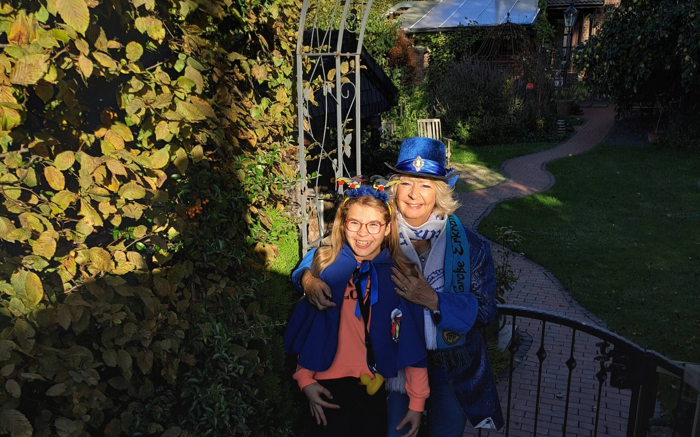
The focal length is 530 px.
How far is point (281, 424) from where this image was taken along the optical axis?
259 centimetres

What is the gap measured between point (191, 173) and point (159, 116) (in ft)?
1.08

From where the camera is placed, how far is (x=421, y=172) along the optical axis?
8.29 feet

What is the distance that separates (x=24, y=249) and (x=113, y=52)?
2.30 ft

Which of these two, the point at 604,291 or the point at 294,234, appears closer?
the point at 294,234

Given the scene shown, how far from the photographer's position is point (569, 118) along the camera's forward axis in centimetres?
1903

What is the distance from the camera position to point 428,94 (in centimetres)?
1786

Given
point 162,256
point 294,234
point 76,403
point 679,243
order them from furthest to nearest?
point 679,243, point 294,234, point 162,256, point 76,403

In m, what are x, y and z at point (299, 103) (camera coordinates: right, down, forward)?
(-0.30, -0.67, 3.13)

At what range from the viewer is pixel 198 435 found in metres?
2.02

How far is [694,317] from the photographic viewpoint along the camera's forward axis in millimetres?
5895

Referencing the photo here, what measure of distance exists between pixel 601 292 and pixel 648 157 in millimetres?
8484

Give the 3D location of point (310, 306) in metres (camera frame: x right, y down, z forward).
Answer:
(-0.18, 0.41, 2.47)

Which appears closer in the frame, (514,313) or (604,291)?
(514,313)

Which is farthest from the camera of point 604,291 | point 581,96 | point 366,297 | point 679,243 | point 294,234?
point 581,96

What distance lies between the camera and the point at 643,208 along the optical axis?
32.2 feet

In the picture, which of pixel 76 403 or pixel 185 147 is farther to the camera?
pixel 185 147

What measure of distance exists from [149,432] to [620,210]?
383 inches

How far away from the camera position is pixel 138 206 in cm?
176

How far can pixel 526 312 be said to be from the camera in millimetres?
3121

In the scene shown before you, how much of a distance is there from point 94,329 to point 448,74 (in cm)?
1670

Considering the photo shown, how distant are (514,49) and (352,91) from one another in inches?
596

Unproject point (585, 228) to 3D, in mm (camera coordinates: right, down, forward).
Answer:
(3917, 166, 8875)
